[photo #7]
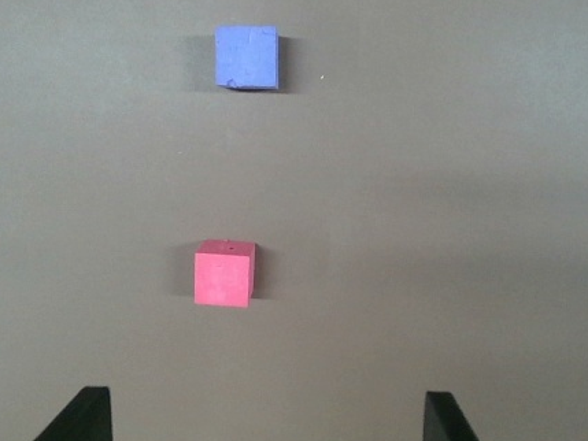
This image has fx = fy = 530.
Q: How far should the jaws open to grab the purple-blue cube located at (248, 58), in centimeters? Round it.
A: 7
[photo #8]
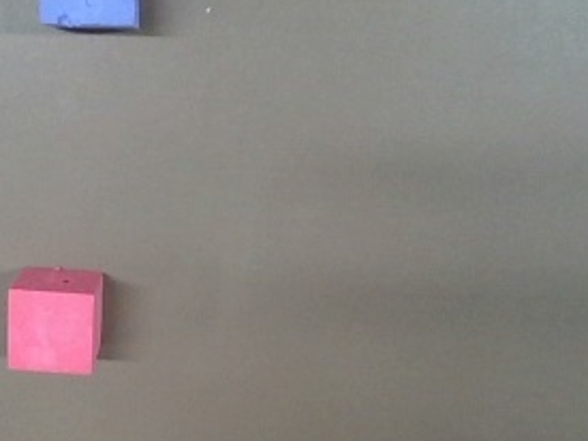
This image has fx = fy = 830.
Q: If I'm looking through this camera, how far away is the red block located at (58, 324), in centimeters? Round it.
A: 58
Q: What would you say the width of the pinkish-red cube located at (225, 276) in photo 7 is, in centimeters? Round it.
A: 7
